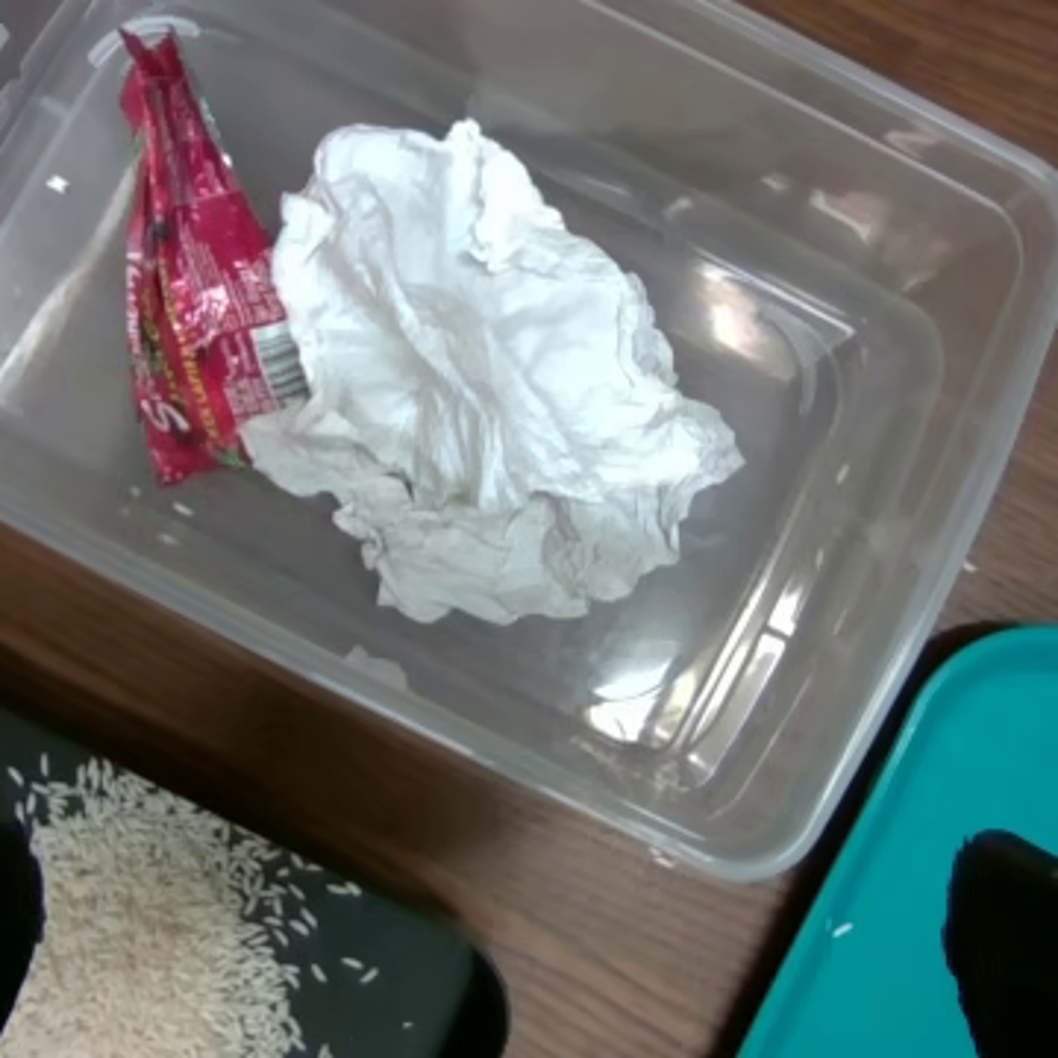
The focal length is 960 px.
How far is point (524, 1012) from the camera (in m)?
0.306
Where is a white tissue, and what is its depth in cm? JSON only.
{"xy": [498, 430], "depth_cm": 28.7}
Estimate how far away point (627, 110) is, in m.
0.307
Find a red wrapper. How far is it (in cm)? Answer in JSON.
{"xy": [210, 336], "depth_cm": 29.7}
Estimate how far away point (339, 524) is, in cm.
31.1
